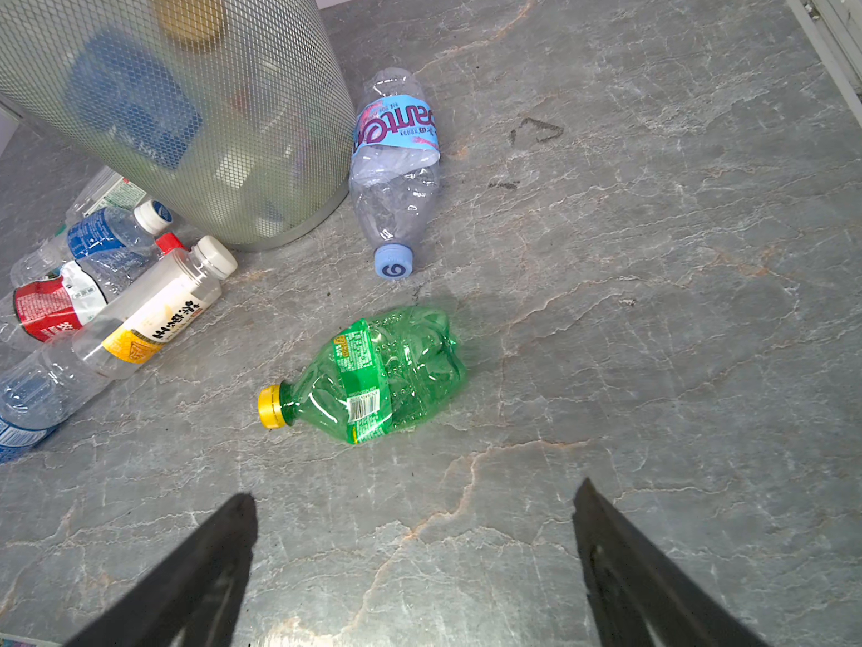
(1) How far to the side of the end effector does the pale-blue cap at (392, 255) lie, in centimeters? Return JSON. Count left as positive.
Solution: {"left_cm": 1.4}
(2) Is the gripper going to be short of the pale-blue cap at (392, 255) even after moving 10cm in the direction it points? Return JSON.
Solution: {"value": true}
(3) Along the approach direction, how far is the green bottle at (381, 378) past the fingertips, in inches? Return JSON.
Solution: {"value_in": 6.3}
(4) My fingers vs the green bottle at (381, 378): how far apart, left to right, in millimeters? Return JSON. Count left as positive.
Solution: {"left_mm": 22}
